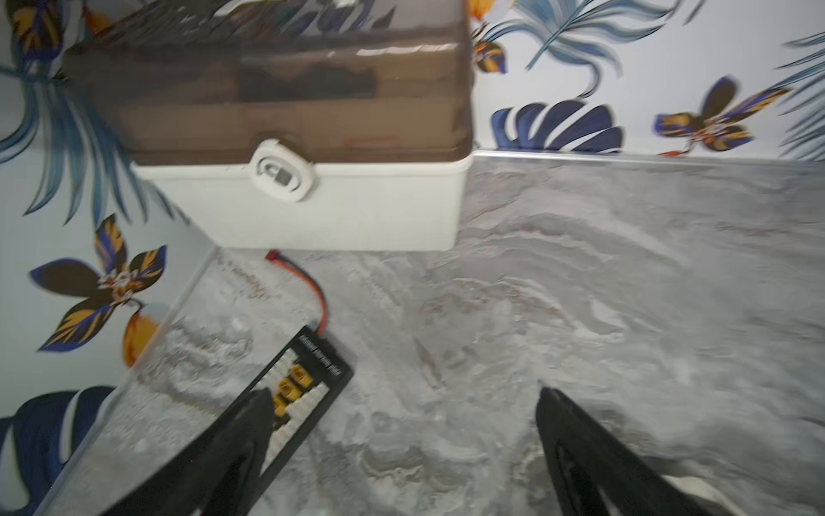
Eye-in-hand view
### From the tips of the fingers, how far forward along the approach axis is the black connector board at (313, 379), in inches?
about 4.7 in

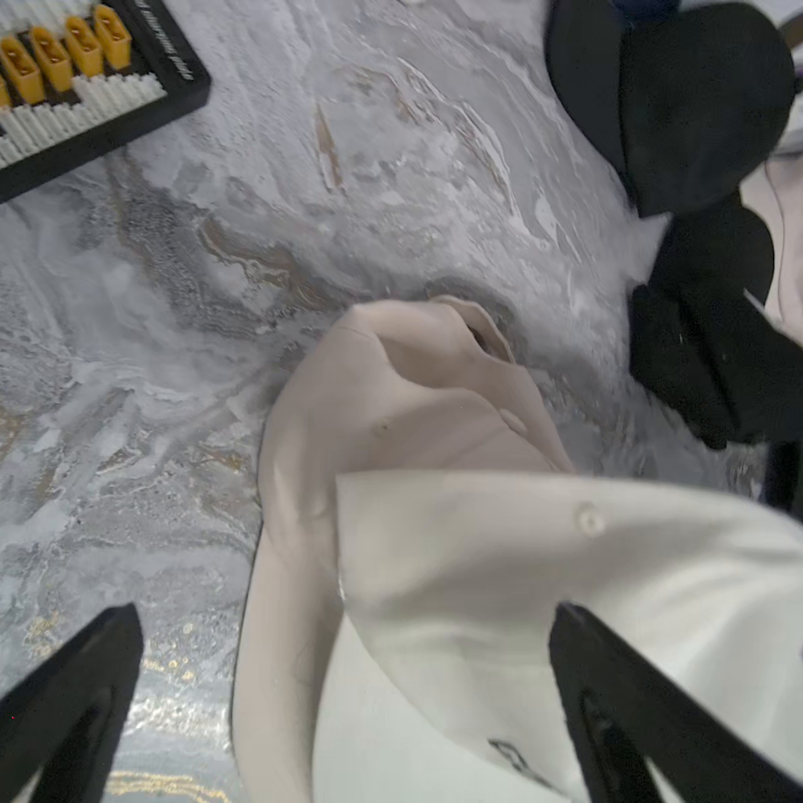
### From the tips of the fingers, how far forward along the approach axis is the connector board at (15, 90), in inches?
about 6.2 in

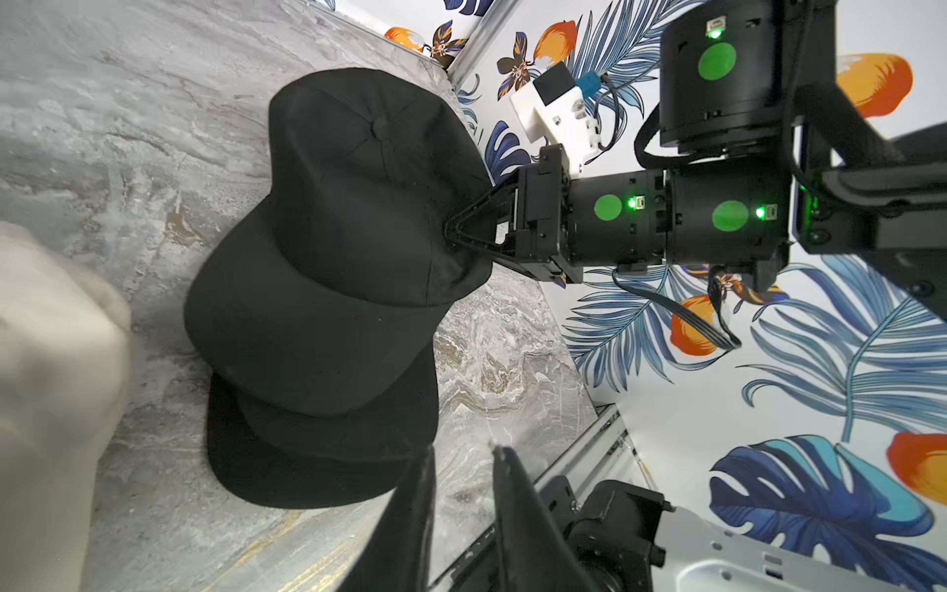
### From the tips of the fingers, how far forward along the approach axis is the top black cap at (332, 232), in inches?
about 5.7 in

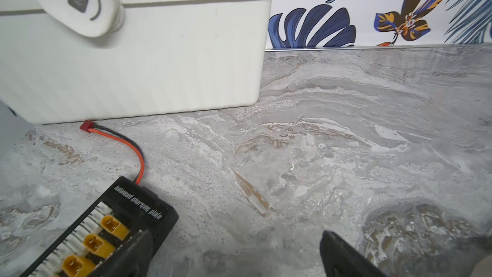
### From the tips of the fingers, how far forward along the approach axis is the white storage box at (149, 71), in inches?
about 5.8 in

